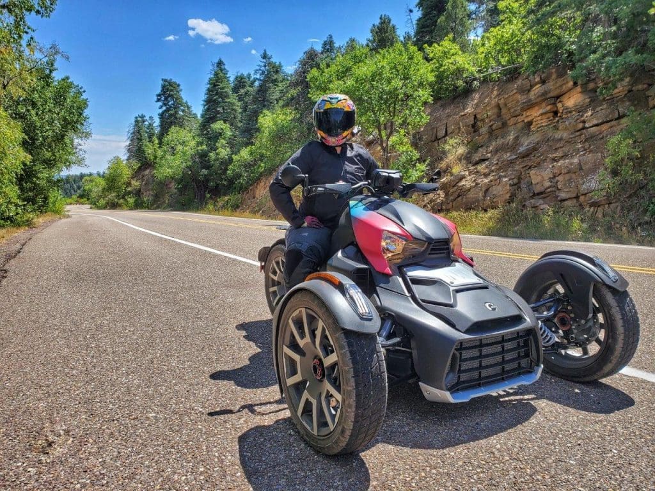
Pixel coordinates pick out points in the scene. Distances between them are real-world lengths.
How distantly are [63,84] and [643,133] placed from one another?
3111 cm

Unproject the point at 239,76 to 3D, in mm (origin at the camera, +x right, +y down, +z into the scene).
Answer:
(-15379, -29583, 76250)

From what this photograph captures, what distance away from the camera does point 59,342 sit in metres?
4.08

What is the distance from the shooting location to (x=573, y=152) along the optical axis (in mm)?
16531

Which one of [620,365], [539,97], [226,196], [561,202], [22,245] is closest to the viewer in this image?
[620,365]

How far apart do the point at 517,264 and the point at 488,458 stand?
19.2 ft

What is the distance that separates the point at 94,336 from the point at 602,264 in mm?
4374

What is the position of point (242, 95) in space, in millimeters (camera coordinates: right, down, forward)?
(-14075, -24723, 71875)

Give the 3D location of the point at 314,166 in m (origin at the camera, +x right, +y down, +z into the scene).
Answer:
(-0.11, -0.66, 3.65)

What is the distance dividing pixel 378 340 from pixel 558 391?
5.09 feet

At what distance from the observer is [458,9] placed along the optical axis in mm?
45125

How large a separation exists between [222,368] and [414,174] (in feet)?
69.1

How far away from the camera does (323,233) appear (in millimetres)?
3434

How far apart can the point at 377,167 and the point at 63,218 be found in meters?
32.8

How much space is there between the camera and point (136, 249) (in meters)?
10.6

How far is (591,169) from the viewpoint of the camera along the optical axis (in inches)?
607

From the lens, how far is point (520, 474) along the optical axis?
2.04m

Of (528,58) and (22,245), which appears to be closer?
(22,245)

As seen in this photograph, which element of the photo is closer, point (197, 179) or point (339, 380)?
point (339, 380)

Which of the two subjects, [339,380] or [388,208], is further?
[388,208]

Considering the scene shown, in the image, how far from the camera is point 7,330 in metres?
4.49

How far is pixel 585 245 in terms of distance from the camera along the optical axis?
425 inches

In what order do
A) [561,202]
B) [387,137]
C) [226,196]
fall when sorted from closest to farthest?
[561,202]
[387,137]
[226,196]
